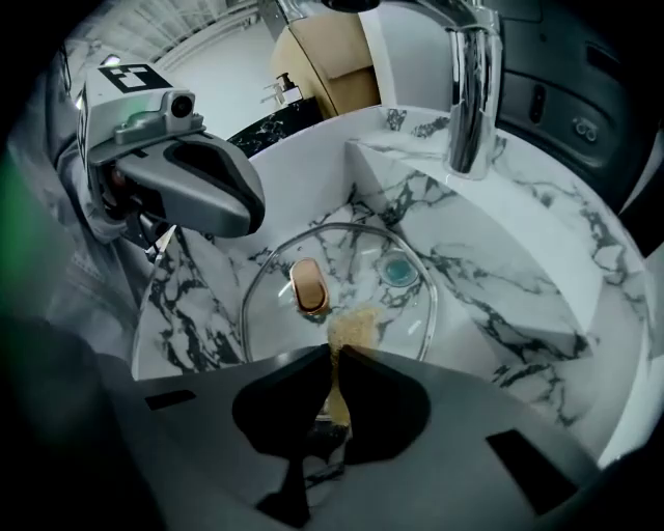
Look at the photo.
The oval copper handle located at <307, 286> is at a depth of 16.8 cm.
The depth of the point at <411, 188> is 16.4 cm.
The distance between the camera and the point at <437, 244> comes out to 17.4 cm.
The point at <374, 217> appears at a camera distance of 29.9 cm.
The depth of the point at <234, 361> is 18.3 cm.
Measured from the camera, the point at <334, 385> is 10.5 cm away.
